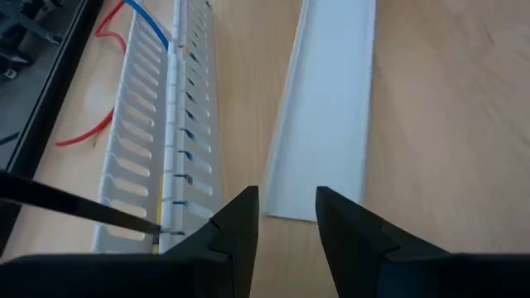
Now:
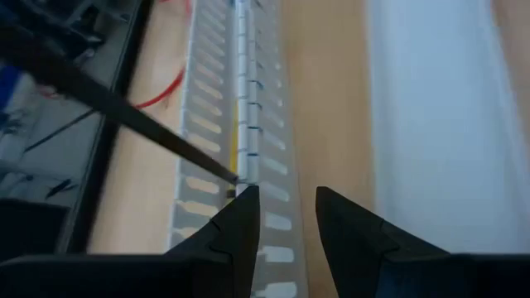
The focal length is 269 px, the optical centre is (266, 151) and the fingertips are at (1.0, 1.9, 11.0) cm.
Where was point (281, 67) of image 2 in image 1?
[212, 113]
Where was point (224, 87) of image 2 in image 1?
[155, 129]
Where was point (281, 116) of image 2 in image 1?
[210, 162]
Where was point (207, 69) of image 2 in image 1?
[138, 111]
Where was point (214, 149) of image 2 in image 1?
[142, 194]
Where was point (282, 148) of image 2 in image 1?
[210, 194]
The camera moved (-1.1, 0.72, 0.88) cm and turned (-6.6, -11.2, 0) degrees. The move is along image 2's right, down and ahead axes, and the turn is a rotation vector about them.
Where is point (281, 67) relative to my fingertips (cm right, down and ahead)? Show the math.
Match in image 1: (212, 113)
Lens distortion: small
Without the rotation = (212, 113) rotated by (6.6, 11.2, 0) degrees = (265, 82)
Shift in x = 265 - 281 = -16 px
Pixels from centre = 265 - 266 = -1 px
Depth = (focal length * move right - pixels from centre * move ahead) / shift = (269 * (-1.1) - (-1) * 0.88) / (-16) = (-295.9 - (-0.88)) / (-16) = -295.02 / (-16) = 18.4 cm
Right of the camera = (x - centre x) * depth / focal length = (281 - 266) * 18.4 / 269 = 1.0 cm
Down from the camera = (y - centre y) * depth / focal length = (67 - 151) * 18.4 / 269 = -5.7 cm
Offset = (right, down, depth) - fingertips = (1.0, -5.7, 18.4) - (1.0, 1.9, 11.0) = (0.0, -7.6, 7.4) cm
Between the fingers? no
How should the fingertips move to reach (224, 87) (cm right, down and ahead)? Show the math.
Match in image 1: (155, 129)
Lens distortion: small
Without the rotation = (155, 129) rotated by (6.6, 11.2, 0) degrees = (211, 99)
Shift in x = 211 - 224 = -13 px
Pixels from centre = 211 - 266 = -55 px
Depth = (focal length * move right - pixels from centre * move ahead) / shift = (269 * (-1.1) - (-55) * 0.88) / (-13) = (-295.9 - (-48.4)) / (-13) = -247.5 / (-13) = 19.0 cm
Right of the camera = (x - centre x) * depth / focal length = (224 - 266) * 19.0 / 269 = -3.0 cm
Down from the camera = (y - centre y) * depth / focal length = (87 - 151) * 19.0 / 269 = -4.5 cm
Offset = (right, down, depth) - fingertips = (-3.0, -4.5, 19.0) - (1.0, 1.9, 11.0) = (-4.0, -6.4, 8.0) cm
Between the fingers? no
